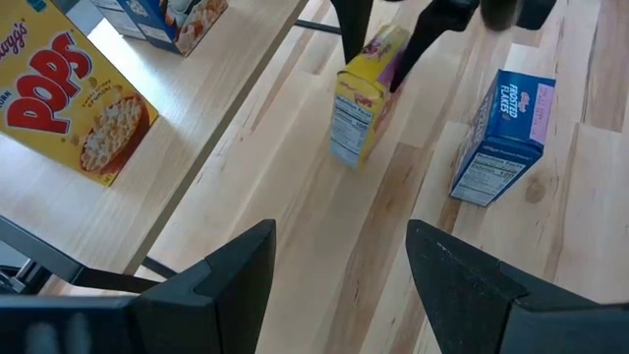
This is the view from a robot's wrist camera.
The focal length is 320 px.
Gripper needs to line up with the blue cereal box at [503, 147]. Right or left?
Right
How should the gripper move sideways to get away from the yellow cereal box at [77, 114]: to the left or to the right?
Right
